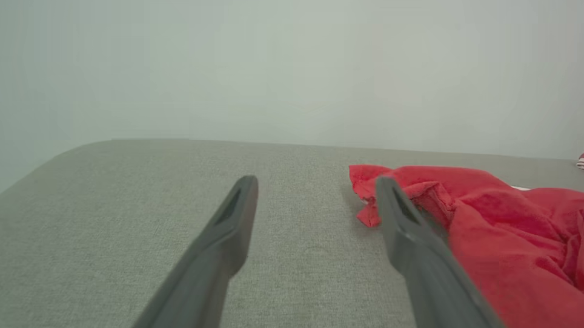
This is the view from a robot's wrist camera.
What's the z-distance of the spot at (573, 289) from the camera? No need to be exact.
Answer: About 17 centimetres
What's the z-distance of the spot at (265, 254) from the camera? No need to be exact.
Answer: About 25 centimetres
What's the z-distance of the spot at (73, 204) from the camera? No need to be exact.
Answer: About 31 centimetres
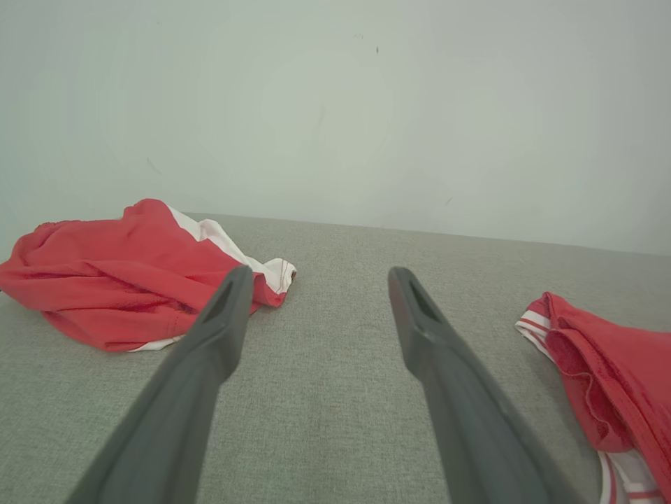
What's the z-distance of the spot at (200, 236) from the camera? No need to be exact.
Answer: About 37 centimetres
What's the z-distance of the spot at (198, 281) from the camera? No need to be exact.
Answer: About 28 centimetres
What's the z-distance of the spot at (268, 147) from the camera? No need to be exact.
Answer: About 63 centimetres
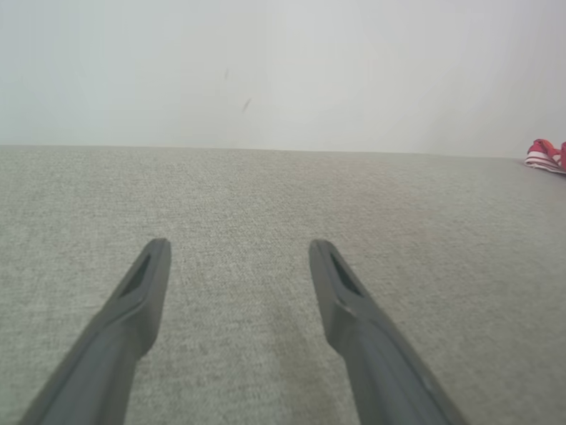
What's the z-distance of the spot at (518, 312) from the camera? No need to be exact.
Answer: About 16 centimetres
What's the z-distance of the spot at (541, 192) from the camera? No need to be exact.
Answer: About 35 centimetres
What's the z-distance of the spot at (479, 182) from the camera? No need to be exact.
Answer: About 33 centimetres
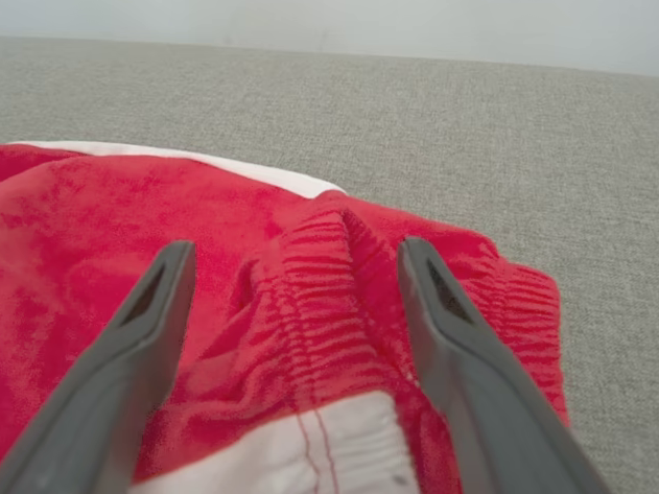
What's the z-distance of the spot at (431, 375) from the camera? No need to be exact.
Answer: About 9 centimetres
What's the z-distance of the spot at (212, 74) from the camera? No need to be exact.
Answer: About 33 centimetres
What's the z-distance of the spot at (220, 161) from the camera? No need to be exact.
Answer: About 23 centimetres
